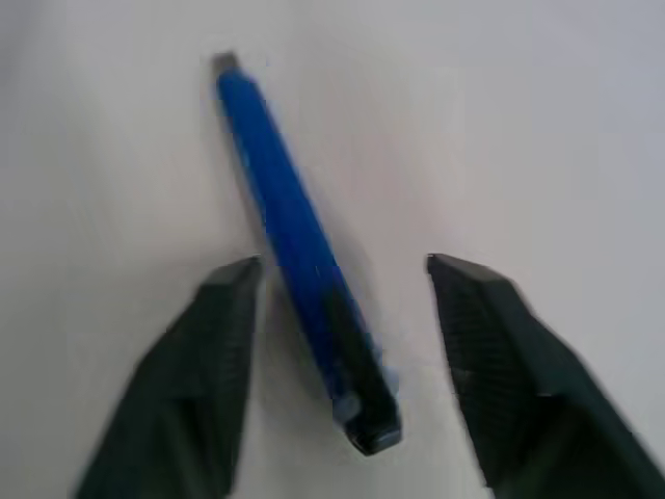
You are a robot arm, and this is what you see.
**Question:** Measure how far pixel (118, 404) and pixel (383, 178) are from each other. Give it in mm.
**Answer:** around 101 millimeters

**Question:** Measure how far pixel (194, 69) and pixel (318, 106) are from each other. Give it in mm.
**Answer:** around 46 millimeters

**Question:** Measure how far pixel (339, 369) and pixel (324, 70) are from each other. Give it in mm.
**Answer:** around 112 millimeters

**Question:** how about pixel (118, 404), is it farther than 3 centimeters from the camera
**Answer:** yes

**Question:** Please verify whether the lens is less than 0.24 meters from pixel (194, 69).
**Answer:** yes

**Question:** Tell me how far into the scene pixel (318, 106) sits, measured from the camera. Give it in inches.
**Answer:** around 5.7 inches

